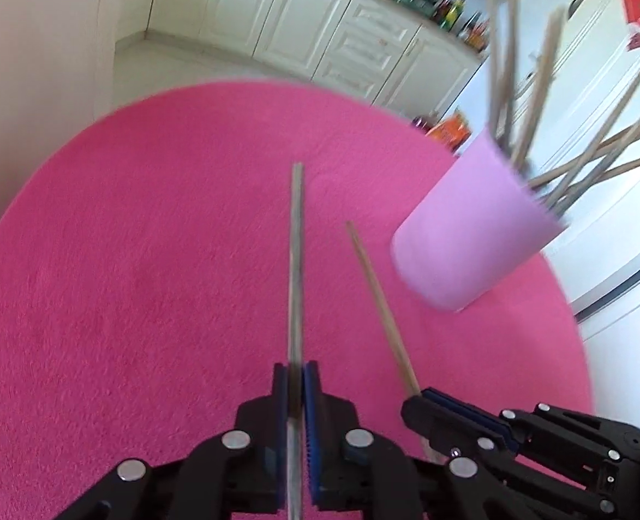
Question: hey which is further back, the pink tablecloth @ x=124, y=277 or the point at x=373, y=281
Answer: The point at x=373, y=281.

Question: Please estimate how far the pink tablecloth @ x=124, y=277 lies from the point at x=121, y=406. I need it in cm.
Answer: ~6.7 cm.

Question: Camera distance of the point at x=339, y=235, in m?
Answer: ~0.234 m.

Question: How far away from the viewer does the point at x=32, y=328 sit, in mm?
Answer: ~115 mm.

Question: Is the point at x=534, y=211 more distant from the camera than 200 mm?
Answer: Nope.

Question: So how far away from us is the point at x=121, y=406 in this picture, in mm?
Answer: ~119 mm.

